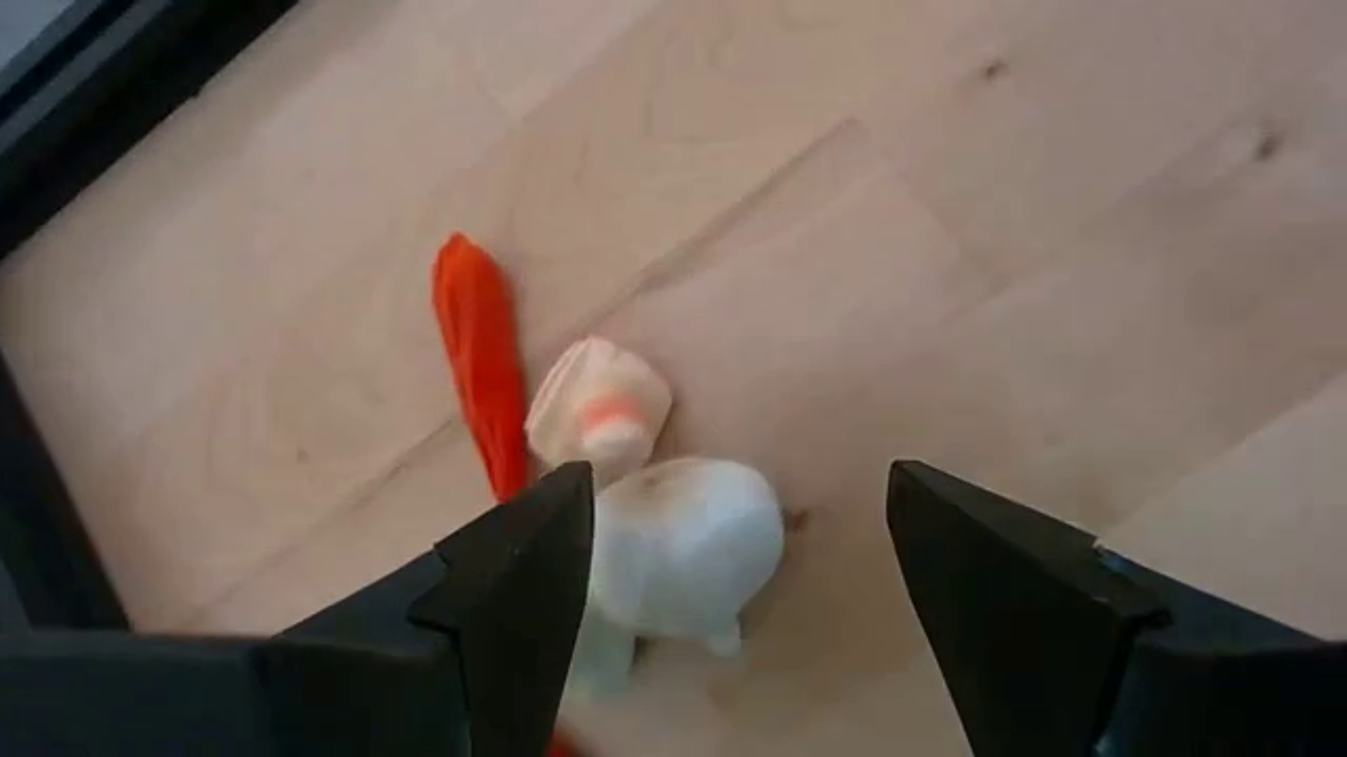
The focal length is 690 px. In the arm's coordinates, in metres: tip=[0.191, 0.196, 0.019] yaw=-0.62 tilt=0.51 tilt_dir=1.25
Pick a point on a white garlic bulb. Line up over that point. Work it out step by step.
White garlic bulb: at (685, 551)
Going straight down, the gripper lands at: (749, 501)
Gap right in the picture ~ -0.011 m
Gap up in the picture ~ -0.009 m
Picture right, in the arm's axes = (cos(yaw), sin(yaw)) = (cos(-0.62), sin(-0.62)) = (0.814, -0.581)
Picture up, in the arm's axes = (-sin(yaw), cos(yaw)) = (0.581, 0.814)
Move = gap right * picture right + gap up * picture up = -0.011 * (0.814, -0.581) + (-0.009) * (0.581, 0.814) = (-0.014, -0.001) m
New position = tip + move = (0.191, 0.196) + (-0.014, -0.001) = (0.177, 0.195) m
Length of the move = sqrt((-0.014)**2 + (-0.001)**2) = 0.014 m
Already lined up (within 0.02 m)? 0.014 < 0.02, so yes
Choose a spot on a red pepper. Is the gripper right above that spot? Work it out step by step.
Red pepper: at (483, 352)
Going straight down, the gripper lands at: (749, 501)
Gap right in the picture ~ -0.055 m
Gap up in the picture ~ 0.031 m
Picture right, in the arm's axes = (cos(yaw), sin(yaw)) = (cos(-0.62), sin(-0.62)) = (0.814, -0.581)
Picture up, in the arm's axes = (-sin(yaw), cos(yaw)) = (0.581, 0.814)
Move = gap right * picture right + gap up * picture up = -0.055 * (0.814, -0.581) + 0.031 * (0.581, 0.814) = (-0.027, 0.057) m
New position = tip + move = (0.191, 0.196) + (-0.027, 0.057) = (0.164, 0.253) m
Length of the move = sqrt((-0.027)**2 + 0.057**2) = 0.063 m
Lined up (within 0.02 m)? 0.063 >= 0.02, so no
